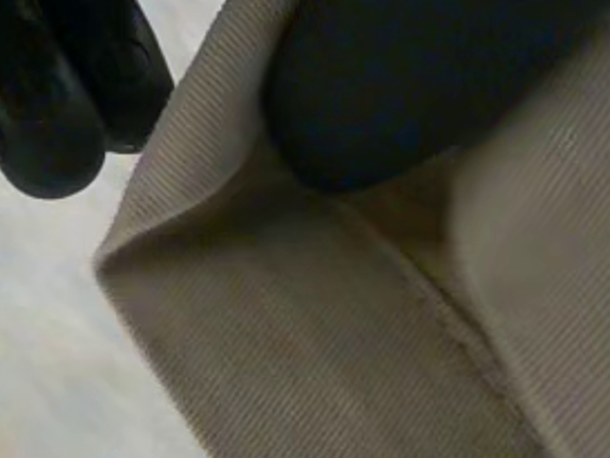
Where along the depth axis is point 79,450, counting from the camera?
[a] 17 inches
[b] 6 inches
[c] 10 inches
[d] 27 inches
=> d
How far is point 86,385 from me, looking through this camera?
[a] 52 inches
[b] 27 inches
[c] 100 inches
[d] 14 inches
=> b
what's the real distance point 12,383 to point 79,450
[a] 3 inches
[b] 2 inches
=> a
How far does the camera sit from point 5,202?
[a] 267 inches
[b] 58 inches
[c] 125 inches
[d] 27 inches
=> d
